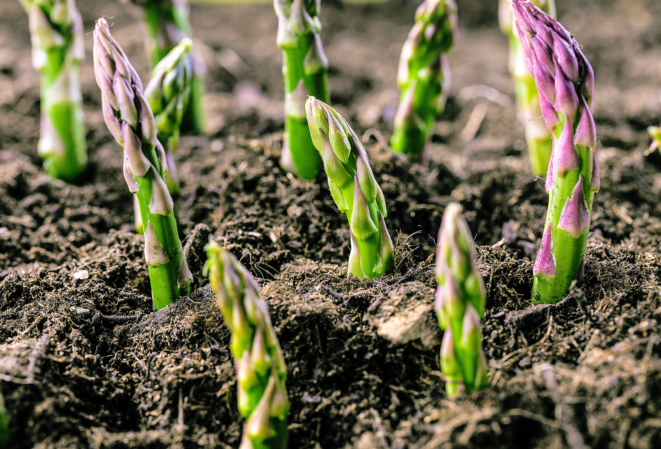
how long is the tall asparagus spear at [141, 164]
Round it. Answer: 13 cm
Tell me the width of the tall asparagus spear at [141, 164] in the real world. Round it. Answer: 2 cm
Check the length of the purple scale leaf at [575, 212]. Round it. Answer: 3 cm
